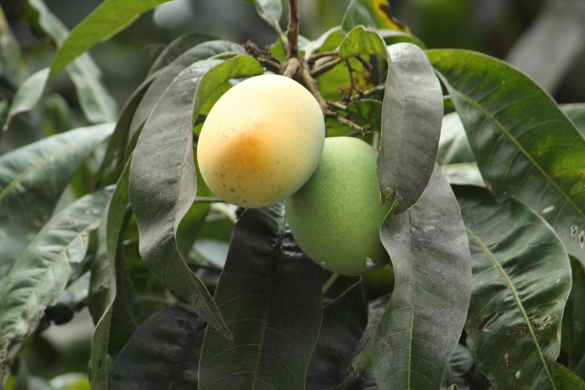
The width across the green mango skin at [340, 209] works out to 2.6 inches.
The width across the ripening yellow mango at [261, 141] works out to 2.8 inches.
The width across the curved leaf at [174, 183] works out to 1.5 inches.
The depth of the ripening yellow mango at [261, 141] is 18.7 inches.
